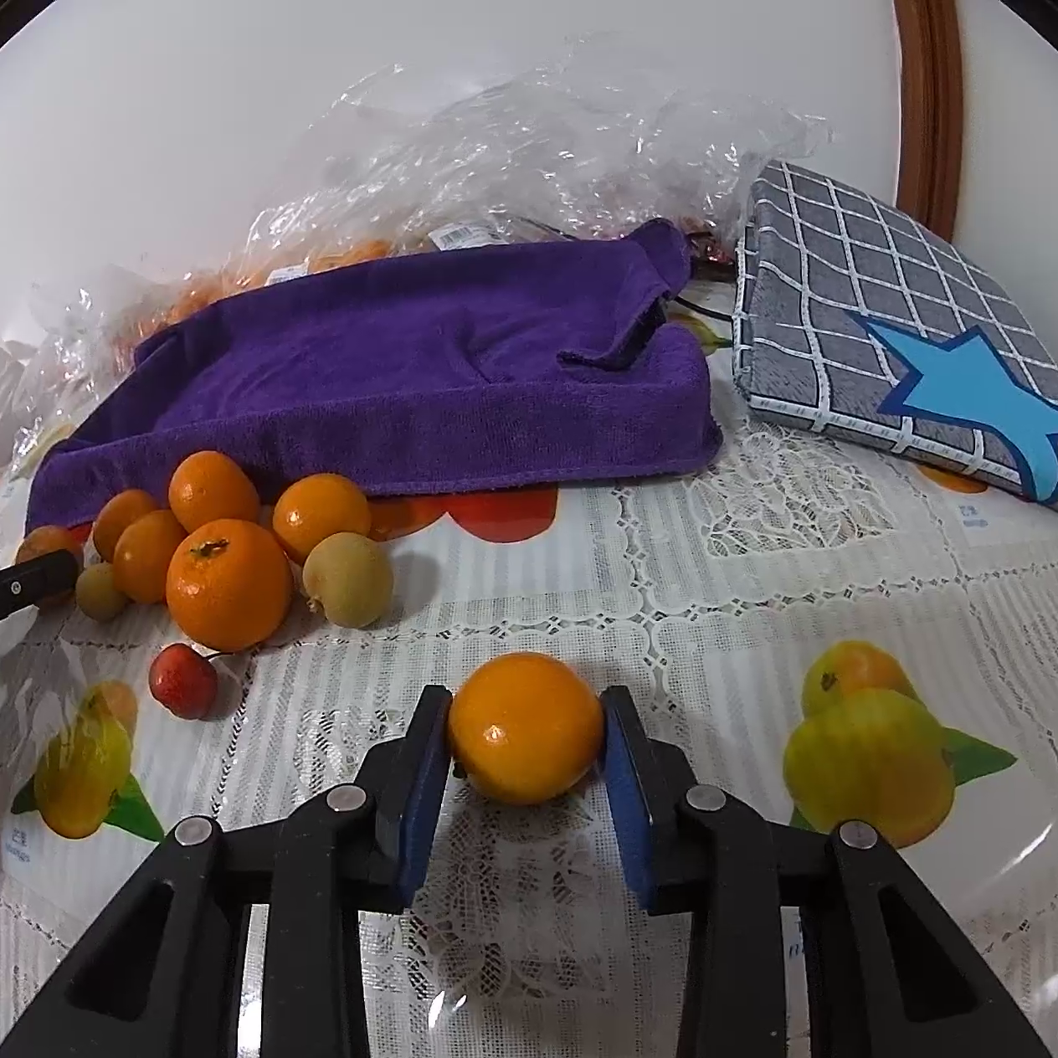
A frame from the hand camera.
The real width of the smaller glossy orange citrus fruit at pixel [526, 723] is roughly 1.2 in.
Between the purple cloth at pixel [485, 368] and the yellowish fruit at pixel [871, 761], the more distant from the lens is the purple cloth.
Of the smaller glossy orange citrus fruit at pixel [526, 723] and the small red fruit at pixel [182, 681], the one in front from the camera's view is the smaller glossy orange citrus fruit.
